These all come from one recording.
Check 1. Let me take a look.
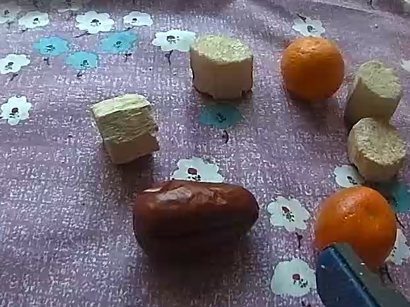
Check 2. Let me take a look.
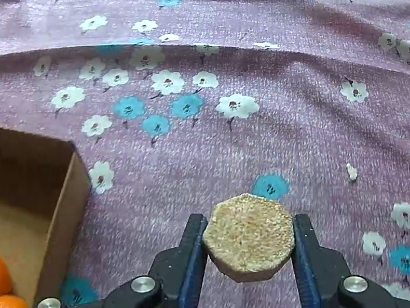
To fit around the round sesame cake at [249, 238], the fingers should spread 1.2 inches.
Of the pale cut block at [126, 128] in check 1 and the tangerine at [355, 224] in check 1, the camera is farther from the pale cut block.
